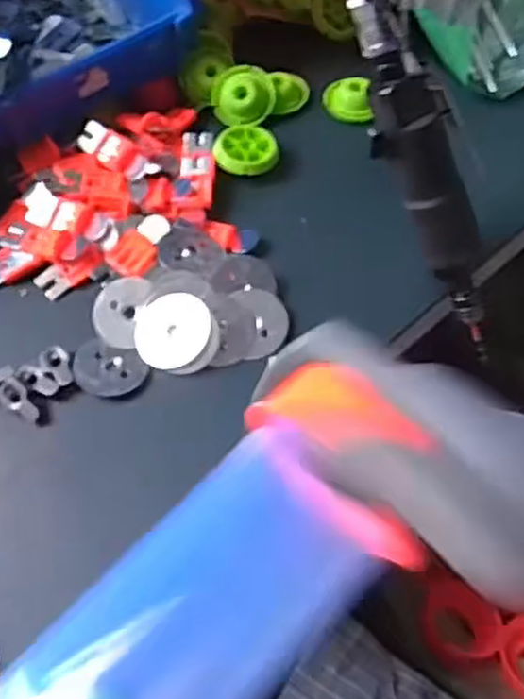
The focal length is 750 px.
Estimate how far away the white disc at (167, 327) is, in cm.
48.0
